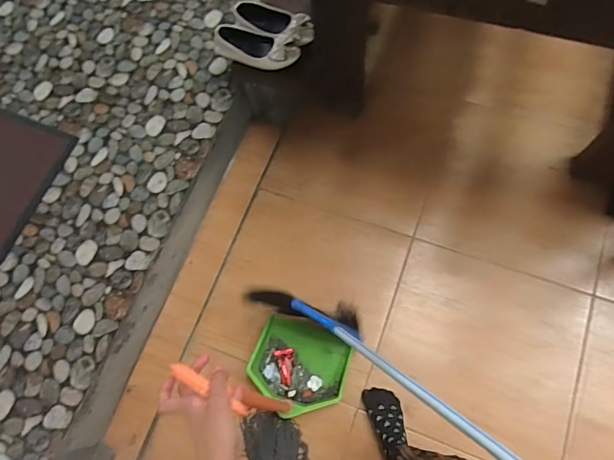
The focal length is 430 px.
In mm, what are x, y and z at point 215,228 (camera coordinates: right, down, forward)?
(-276, -5, 1289)

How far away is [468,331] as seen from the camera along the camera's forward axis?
45.80 inches

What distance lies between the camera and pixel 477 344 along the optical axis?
1151mm

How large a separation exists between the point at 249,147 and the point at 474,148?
0.70m

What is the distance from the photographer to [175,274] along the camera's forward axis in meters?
1.24

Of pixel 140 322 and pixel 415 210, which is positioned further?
pixel 415 210

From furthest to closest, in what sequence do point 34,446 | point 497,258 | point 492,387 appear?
point 497,258 → point 492,387 → point 34,446

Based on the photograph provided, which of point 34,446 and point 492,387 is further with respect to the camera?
point 492,387

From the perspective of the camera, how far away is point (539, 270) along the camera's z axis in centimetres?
119.6

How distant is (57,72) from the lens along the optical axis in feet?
4.41

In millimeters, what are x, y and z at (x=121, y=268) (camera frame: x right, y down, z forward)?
(-484, 100, 1118)

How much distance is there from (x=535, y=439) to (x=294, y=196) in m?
0.91

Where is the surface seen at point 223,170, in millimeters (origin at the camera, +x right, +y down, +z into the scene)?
(-257, -184, 1323)

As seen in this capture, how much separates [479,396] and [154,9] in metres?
1.50

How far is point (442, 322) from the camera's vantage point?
1.19m

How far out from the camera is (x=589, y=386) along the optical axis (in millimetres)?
1056

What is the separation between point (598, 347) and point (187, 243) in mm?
1123

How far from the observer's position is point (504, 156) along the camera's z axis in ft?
4.24

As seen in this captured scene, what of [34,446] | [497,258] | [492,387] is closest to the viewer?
[34,446]

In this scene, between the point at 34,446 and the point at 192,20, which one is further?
the point at 192,20

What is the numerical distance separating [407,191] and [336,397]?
0.63 m

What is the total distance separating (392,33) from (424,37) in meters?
0.11

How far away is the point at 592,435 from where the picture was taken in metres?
1.04
